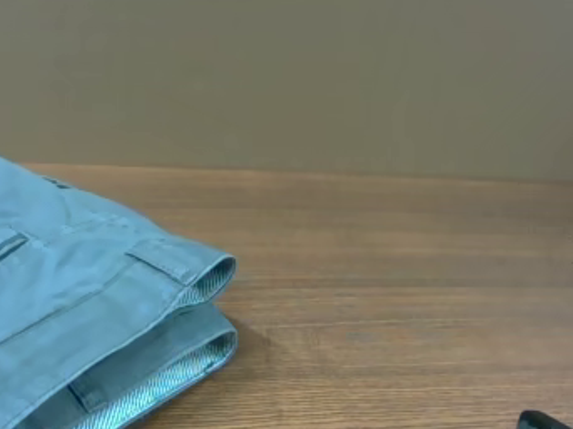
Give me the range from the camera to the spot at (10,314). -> 27.0 centimetres
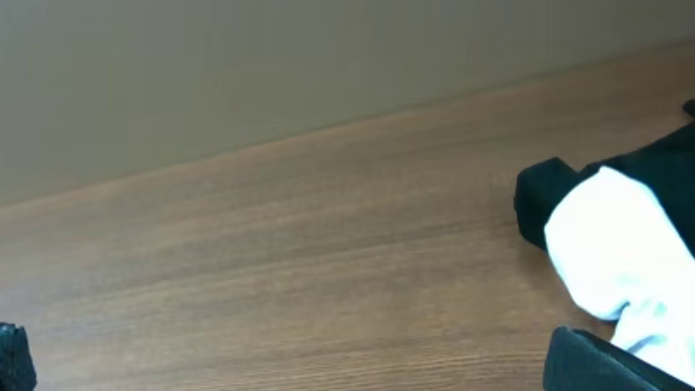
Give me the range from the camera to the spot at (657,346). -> 27.4 centimetres
